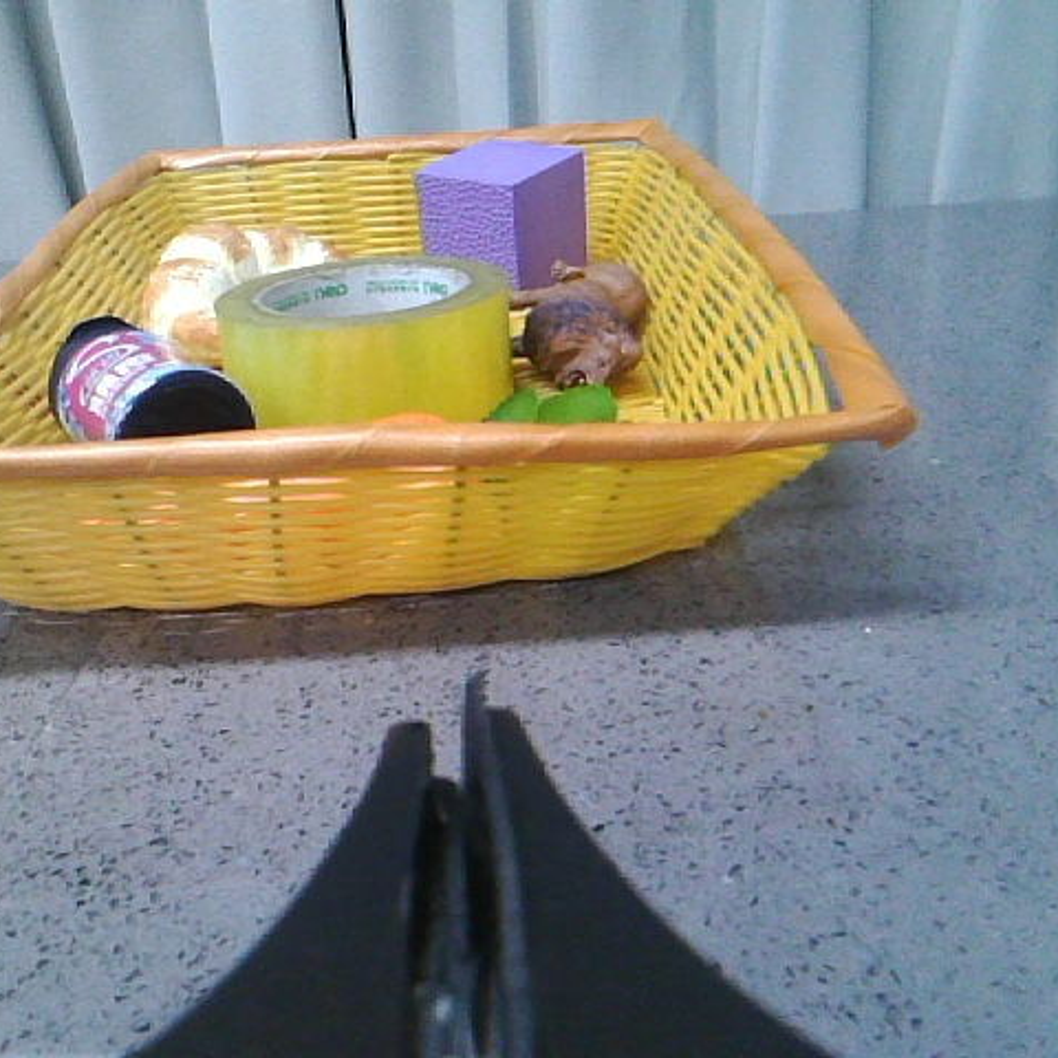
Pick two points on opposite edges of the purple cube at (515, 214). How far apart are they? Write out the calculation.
Actual size ≈ 8.1 cm
Edge pixels: (422, 214), (587, 214)
Size in pixels = 587 - 422 = 165 px
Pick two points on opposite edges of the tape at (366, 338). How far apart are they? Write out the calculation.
Actual size ≈ 10.4 cm
Edge pixels: (222, 345), (511, 336)
Size in pixels = √((511 - 222)² + (345 - 336)²) = 289 px
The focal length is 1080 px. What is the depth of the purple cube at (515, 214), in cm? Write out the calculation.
Depth = focal length · actual size / size in pixels = 1080 · 8.1 / 165 = 53.0 cm
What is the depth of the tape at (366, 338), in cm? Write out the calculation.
Depth = focal length · actual size / size in pixels = 1080 · 10.4 / 289 = 38.9 cm
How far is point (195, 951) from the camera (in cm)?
20.5
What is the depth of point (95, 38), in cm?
70.2
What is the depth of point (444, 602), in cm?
30.8
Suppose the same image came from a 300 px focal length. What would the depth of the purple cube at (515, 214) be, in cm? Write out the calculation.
Depth = focal length · actual size / size in pixels = 300 · 8.1 / 165 = 14.7 cm
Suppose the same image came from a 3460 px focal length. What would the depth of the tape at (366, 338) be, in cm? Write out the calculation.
Depth = focal length · actual size / size in pixels = 3460 · 10.4 / 289 = 124.5 cm
